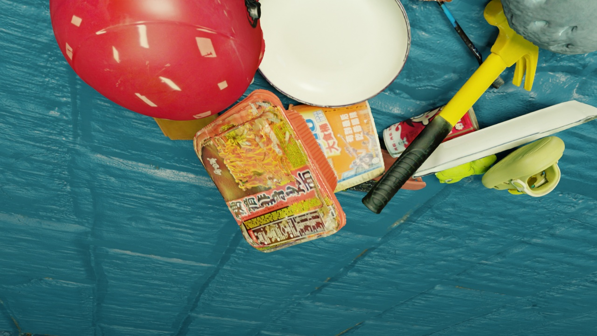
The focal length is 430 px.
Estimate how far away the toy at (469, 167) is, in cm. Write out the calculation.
Edges: (437, 178), (496, 159)
True span: about 11.0 cm
Span in pixels = sqrt((496 - 437)^2 + (178 - 159)^2) = 62 px
Distance = focal length * true span / span in pixels = 430 * 11.0 / 62 = 76.3 cm
